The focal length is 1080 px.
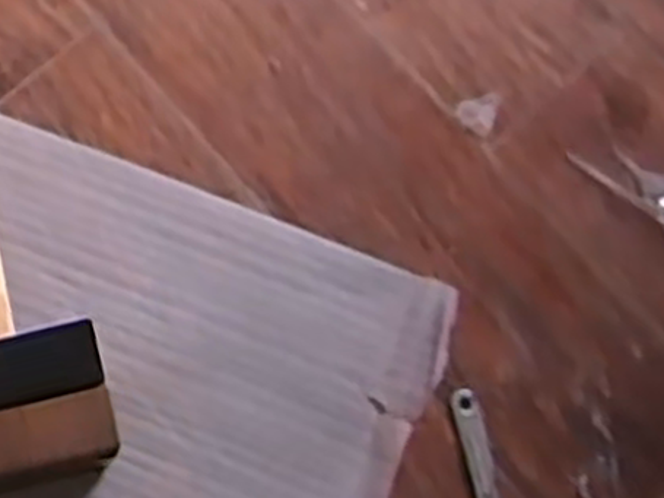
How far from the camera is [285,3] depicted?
861 mm

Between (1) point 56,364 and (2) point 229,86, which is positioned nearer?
(1) point 56,364

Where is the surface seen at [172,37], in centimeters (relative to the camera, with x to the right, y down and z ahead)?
(-12.4, -16.7, 84.3)

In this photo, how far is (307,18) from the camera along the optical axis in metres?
0.86

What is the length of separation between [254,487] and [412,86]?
325 millimetres

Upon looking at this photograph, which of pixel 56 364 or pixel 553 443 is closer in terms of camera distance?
pixel 56 364

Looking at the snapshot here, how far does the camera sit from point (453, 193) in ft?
2.83

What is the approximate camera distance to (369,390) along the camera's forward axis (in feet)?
2.69

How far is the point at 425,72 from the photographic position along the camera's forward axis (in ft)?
2.87

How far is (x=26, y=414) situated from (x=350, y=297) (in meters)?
0.60

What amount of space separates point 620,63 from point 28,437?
29.12 inches

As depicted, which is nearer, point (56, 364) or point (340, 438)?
point (56, 364)

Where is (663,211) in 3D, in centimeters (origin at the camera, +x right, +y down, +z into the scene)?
(23.8, -3.2, 88.3)

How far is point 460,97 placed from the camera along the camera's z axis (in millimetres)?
873

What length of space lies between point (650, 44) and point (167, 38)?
0.37 m

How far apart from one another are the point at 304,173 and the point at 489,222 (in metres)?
0.14

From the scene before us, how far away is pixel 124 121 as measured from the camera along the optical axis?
2.694 ft

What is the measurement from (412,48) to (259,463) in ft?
1.11

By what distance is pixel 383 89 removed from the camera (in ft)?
2.84

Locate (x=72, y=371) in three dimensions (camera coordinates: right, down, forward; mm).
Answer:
(-59, 28, 245)

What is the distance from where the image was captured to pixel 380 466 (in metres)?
0.81
